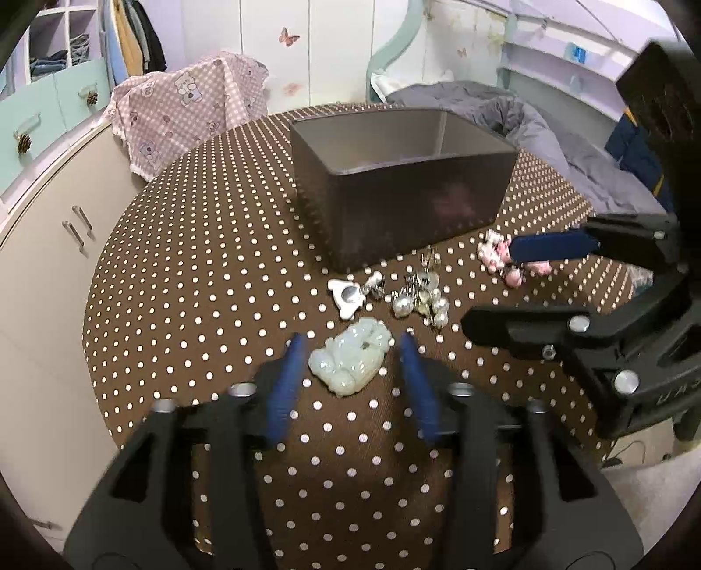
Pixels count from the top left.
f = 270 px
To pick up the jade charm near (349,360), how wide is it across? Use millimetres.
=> ~27 millimetres.
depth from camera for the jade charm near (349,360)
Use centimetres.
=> ~11.9 centimetres.
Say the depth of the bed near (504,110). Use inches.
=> ~34.2 inches.
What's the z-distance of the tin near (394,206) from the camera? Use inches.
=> ~5.4 inches.
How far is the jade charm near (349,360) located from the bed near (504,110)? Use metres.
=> ~1.229 metres.
